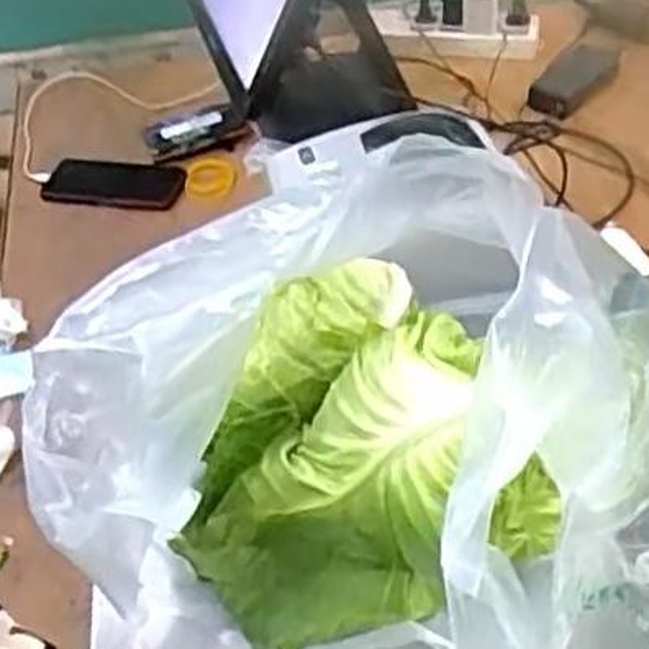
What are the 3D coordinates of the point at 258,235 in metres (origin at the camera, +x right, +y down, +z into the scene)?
(-0.036, -0.048, 0.567)

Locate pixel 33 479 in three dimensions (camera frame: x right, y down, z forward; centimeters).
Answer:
(-15.4, 8.2, 56.9)

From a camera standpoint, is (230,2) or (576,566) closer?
(576,566)

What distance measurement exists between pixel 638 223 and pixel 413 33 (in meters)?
0.43

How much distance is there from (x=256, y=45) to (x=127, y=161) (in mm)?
230

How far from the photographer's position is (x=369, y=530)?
0.63 metres

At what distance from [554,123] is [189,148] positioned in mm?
432

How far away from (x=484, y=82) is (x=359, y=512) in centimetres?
80.6

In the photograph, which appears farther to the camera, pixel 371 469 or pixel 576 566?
pixel 371 469

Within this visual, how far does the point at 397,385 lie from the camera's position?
2.009 feet

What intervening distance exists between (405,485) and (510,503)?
71 mm

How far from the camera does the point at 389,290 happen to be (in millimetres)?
725

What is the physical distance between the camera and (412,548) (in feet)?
2.04

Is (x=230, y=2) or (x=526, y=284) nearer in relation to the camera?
(x=526, y=284)

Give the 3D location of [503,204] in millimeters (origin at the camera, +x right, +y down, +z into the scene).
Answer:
(115, -77, 672)

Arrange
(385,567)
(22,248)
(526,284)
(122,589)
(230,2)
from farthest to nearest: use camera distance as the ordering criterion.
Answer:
1. (22,248)
2. (230,2)
3. (385,567)
4. (122,589)
5. (526,284)

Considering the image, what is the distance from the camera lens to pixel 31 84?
1.42 meters

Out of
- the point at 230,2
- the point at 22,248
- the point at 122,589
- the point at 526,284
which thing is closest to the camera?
the point at 526,284

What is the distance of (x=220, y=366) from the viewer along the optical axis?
1.879 ft

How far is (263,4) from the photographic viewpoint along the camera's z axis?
110.7 cm

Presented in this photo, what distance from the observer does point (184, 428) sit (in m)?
0.59

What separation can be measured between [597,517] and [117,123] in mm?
953

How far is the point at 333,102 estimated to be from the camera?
1.10 meters
